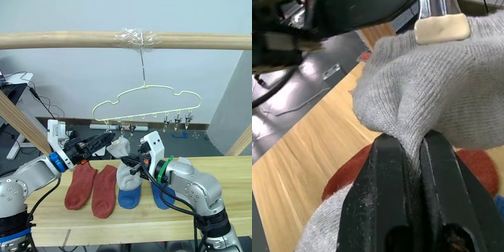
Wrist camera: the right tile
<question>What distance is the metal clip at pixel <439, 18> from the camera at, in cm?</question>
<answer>It's 10.3 centimeters away.</answer>
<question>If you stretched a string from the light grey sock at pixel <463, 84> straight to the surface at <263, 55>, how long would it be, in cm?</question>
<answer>Around 8.7 centimeters.</answer>
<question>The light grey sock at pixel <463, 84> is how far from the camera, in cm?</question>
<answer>The light grey sock at pixel <463, 84> sits about 9.1 centimeters away.</answer>
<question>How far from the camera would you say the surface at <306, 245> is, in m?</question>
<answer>The surface at <306, 245> sits about 0.107 meters away.</answer>
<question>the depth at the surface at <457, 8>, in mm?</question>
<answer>108 millimeters, roughly.</answer>
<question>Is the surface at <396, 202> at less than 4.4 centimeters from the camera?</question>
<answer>No.</answer>
